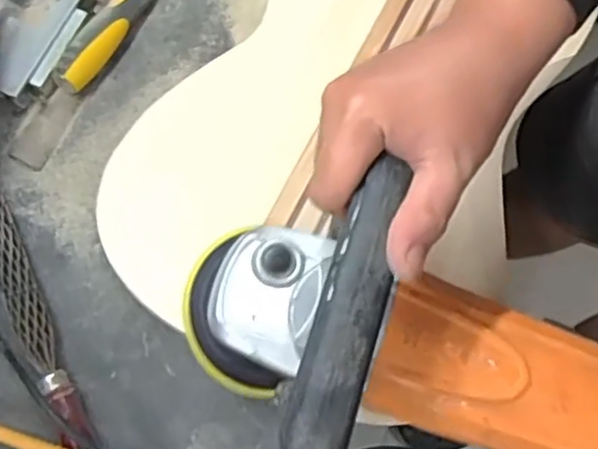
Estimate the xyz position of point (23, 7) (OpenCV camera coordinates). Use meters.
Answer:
(-0.244, -0.192, 0.552)

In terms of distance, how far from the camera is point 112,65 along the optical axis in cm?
57.5

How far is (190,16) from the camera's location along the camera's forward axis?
0.59 meters

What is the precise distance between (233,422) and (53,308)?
0.543 feet

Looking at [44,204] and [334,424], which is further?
[44,204]

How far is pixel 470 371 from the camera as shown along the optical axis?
37.8cm

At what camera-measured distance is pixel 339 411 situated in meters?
0.30

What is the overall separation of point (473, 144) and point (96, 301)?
329 millimetres

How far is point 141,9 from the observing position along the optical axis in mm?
573

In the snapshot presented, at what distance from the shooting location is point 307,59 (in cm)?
56.3

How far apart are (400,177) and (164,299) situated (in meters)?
0.23

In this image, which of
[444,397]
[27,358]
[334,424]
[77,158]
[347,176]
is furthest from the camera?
[77,158]

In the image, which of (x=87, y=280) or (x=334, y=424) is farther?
(x=87, y=280)

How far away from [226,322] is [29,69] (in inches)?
11.85

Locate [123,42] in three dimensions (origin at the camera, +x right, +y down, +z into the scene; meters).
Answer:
(-0.157, -0.163, 0.568)

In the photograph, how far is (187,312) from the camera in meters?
0.49

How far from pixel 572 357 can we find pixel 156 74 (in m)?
0.39

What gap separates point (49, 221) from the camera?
1.766ft

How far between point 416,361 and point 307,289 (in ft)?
0.23

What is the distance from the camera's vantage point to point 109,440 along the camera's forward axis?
50.6cm

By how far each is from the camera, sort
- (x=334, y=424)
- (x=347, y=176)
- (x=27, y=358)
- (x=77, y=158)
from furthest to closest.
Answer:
(x=77, y=158)
(x=27, y=358)
(x=347, y=176)
(x=334, y=424)

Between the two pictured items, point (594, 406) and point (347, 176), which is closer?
point (347, 176)

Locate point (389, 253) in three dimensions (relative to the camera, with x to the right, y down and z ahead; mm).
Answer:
(41, 13, 319)
